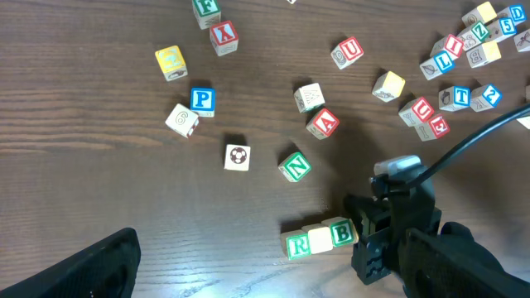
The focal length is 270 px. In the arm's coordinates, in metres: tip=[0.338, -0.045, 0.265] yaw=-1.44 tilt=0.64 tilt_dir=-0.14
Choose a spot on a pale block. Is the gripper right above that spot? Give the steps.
Pale block: at (319, 233)
Where the gripper would land: (225, 205)
Error right in the image ≈ 0.120 m
Error up in the image ≈ -0.033 m
Image right, in the arm's axes = (cos(yaw), sin(yaw)) = (cos(-1.44), sin(-1.44)) = (0.130, -0.991)
Image up, in the arm's axes = (-sin(yaw), cos(yaw)) = (0.991, 0.130)
Move = error right × image right + error up × image up = 0.120 × (0.130, -0.991) + (-0.033) × (0.991, 0.130) = (-0.017, -0.123) m
New position = tip + move = (0.338, -0.045) + (-0.017, -0.123) = (0.321, -0.168) m
Length of the move = √((-0.017)² + (-0.123)²) = 0.124 m
Lined up (within 0.02 m)? 0.124 ≥ 0.02, so no
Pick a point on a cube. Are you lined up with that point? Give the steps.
Cube: at (183, 119)
Where the gripper would land: (225, 205)
Error right in the image ≈ -0.057 m
Error up in the image ≈ 0.105 m
Image right, in the arm's axes = (cos(yaw), sin(yaw)) = (cos(-1.44), sin(-1.44)) = (0.130, -0.991)
Image up, in the arm's axes = (-sin(yaw), cos(yaw)) = (0.991, 0.130)
Move = error right × image right + error up × image up = -0.057 × (0.130, -0.991) + 0.105 × (0.991, 0.130) = (0.097, 0.070) m
New position = tip + move = (0.338, -0.045) + (0.097, 0.070) = (0.435, 0.025) m
Length of the move = √(0.097² + 0.070²) = 0.120 m
Lined up (within 0.02 m)? 0.120 ≥ 0.02, so no
